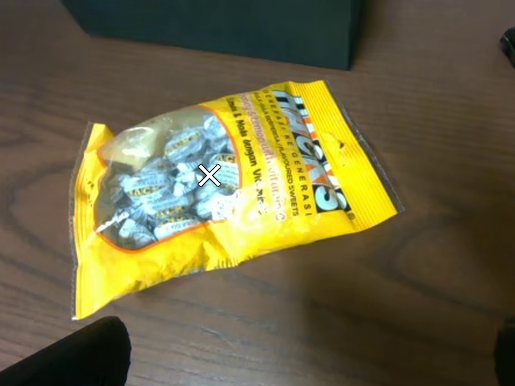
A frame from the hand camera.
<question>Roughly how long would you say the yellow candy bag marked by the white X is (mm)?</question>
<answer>Approximately 164mm.</answer>
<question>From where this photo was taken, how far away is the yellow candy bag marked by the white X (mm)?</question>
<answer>Close to 191mm.</answer>
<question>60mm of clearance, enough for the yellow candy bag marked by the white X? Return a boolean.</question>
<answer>false</answer>
